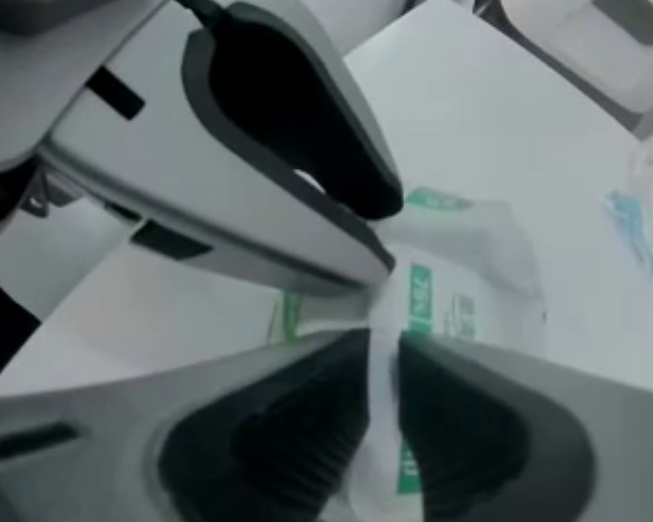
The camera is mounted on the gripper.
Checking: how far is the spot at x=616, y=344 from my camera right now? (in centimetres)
around 19.0 centimetres
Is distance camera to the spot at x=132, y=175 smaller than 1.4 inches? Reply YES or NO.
NO
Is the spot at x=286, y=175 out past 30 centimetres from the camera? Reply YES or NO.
NO
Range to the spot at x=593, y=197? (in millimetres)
around 237 millimetres
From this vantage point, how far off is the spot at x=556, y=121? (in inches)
around 10.4 inches
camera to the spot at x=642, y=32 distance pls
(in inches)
around 14.2 inches
